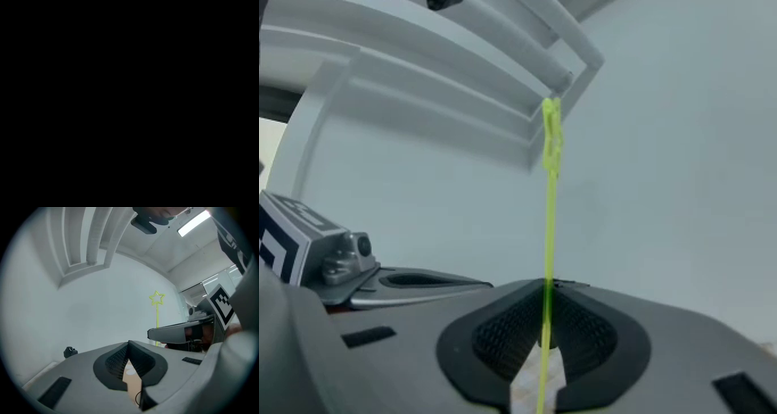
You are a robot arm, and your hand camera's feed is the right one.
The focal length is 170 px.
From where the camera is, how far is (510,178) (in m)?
0.845

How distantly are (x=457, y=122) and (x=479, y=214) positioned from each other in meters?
0.430

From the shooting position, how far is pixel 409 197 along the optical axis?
22.98 inches

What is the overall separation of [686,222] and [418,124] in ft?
3.239

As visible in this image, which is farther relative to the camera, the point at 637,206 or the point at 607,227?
the point at 607,227

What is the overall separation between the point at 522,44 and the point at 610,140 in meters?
0.566

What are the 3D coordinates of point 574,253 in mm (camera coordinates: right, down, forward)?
(217, 182, 633)

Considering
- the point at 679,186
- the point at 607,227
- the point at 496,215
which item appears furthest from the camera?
the point at 496,215

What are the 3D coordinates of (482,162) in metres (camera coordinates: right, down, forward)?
(-0.164, -0.204, 0.773)

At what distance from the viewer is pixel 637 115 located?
18.21 inches

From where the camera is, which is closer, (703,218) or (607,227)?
(703,218)

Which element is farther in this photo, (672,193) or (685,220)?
(672,193)

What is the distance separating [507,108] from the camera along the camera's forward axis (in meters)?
0.902

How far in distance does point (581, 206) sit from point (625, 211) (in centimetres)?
17.5

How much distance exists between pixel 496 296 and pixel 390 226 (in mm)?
618

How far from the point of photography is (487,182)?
0.772 m

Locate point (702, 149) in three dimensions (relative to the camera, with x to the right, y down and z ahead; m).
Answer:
(0.505, -0.156, 0.298)

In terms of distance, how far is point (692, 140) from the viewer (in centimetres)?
32.0

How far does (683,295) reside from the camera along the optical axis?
0.313 meters

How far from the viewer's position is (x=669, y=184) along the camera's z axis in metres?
0.378

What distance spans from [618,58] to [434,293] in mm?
953

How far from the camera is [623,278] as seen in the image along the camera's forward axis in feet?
1.536

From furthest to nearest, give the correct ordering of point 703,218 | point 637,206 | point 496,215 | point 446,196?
point 496,215 > point 446,196 > point 637,206 > point 703,218
